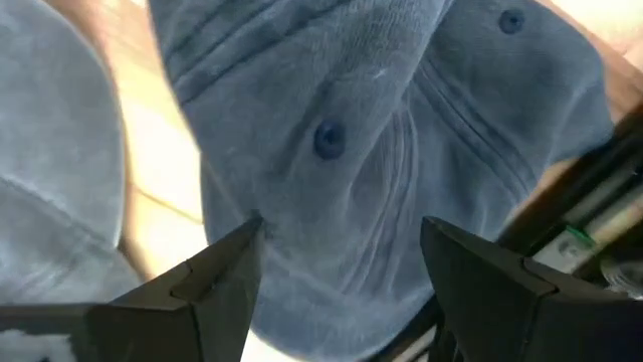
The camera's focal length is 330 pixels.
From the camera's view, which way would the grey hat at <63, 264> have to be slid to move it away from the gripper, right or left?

left

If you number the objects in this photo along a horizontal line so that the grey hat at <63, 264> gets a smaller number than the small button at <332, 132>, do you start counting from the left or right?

left

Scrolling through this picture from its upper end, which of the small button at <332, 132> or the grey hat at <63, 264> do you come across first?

the small button

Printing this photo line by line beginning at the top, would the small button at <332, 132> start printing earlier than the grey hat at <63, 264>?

yes

